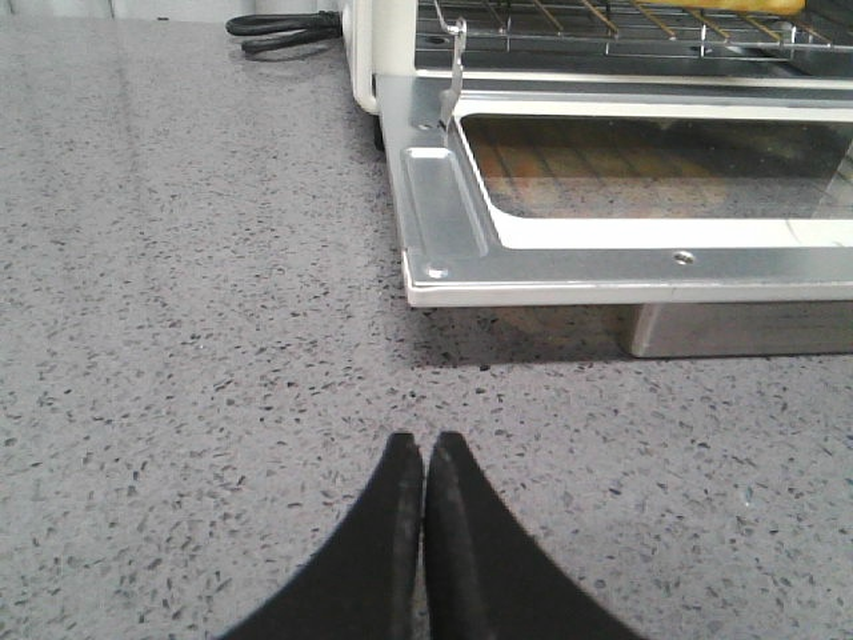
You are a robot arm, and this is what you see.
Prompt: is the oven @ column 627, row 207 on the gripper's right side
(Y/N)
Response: Y

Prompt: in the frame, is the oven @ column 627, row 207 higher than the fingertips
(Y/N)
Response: Y.

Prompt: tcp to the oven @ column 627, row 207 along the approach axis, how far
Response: 0.195 m from the fingertips.

